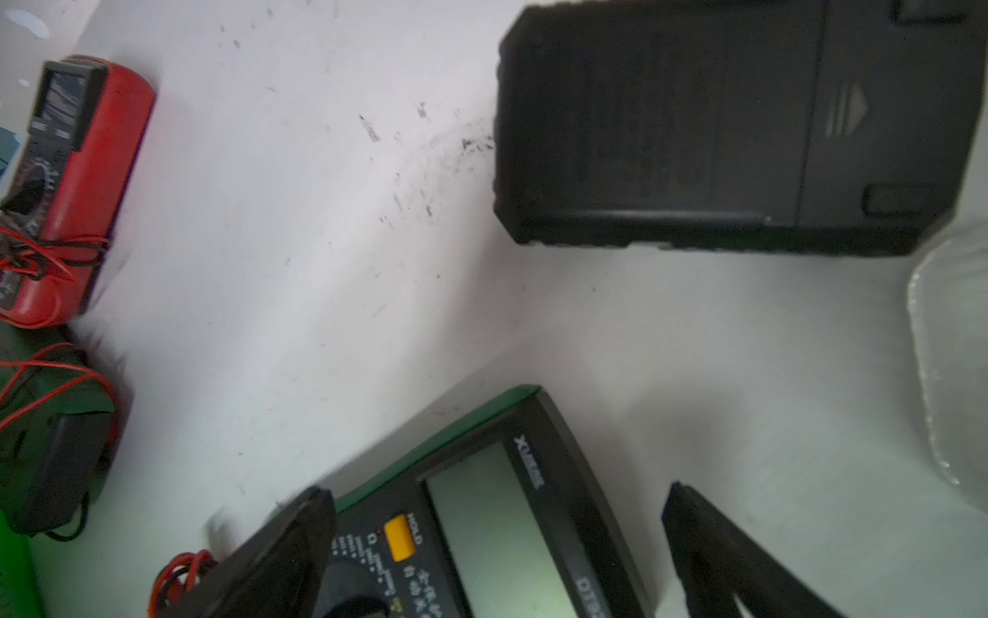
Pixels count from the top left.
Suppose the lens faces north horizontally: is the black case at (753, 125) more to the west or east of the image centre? East
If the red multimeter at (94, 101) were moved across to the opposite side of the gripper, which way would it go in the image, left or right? Right
